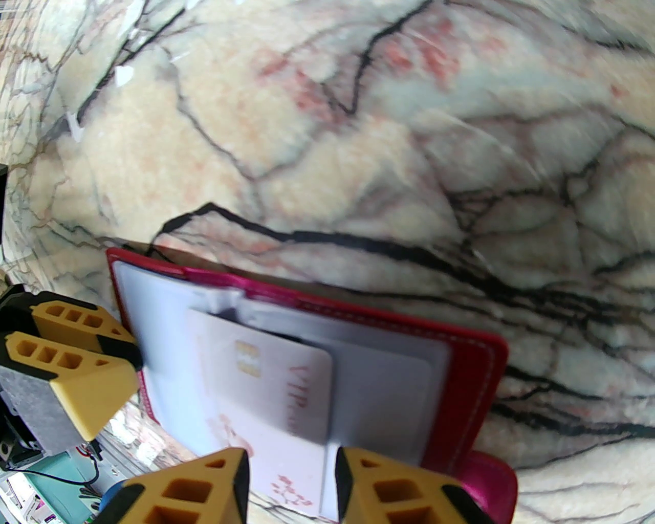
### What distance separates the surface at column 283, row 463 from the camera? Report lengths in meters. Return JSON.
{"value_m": 0.115}

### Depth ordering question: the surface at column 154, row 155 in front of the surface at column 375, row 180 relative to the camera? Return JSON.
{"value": false}

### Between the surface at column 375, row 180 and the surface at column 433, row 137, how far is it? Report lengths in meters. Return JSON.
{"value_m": 0.018}

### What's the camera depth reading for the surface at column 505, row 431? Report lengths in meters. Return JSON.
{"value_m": 0.074}

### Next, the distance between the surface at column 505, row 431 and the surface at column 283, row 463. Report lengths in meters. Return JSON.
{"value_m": 0.081}

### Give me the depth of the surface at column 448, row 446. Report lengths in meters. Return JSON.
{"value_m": 0.080}

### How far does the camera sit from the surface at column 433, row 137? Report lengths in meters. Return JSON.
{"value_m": 0.067}

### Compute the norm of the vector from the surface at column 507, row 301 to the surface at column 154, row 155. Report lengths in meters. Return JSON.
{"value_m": 0.122}

